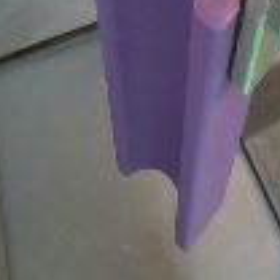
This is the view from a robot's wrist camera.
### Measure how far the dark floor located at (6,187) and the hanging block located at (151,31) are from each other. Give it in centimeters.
22.6 cm

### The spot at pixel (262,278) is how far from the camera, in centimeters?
32.5 cm

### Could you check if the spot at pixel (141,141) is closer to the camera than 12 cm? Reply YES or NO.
NO

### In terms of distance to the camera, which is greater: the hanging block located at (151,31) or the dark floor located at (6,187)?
the dark floor

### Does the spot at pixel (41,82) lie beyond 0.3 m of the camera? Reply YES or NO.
YES

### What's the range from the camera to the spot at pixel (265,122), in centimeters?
36.6 cm

